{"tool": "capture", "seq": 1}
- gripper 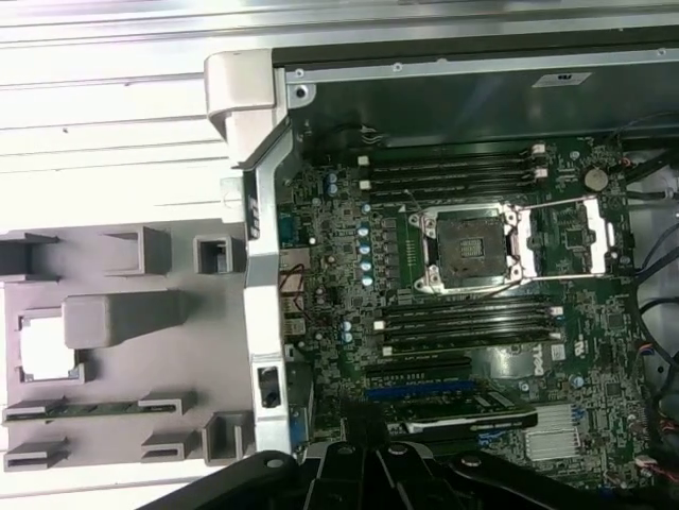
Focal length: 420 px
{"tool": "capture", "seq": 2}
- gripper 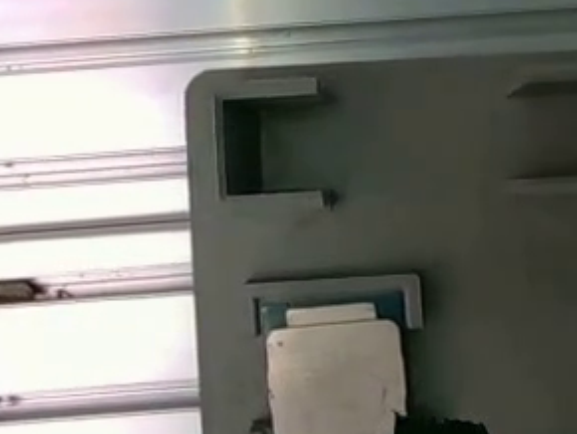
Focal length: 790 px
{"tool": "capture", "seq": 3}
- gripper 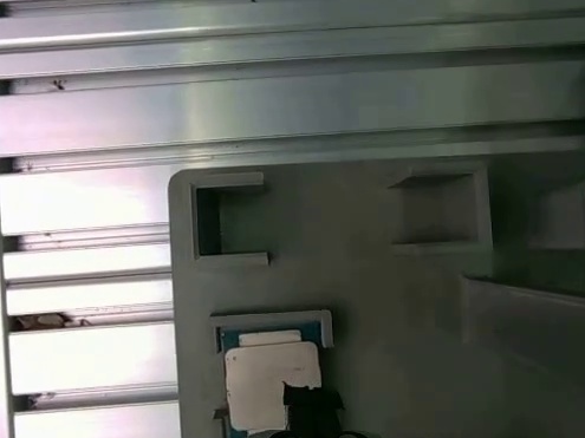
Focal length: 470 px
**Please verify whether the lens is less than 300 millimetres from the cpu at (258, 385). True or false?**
True

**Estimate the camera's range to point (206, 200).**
207 millimetres

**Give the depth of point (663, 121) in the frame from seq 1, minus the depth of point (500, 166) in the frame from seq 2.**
89 millimetres

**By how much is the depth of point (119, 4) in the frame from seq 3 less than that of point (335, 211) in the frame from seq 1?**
124 millimetres

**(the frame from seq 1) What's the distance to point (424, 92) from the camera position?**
244 millimetres

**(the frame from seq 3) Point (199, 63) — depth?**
238 millimetres

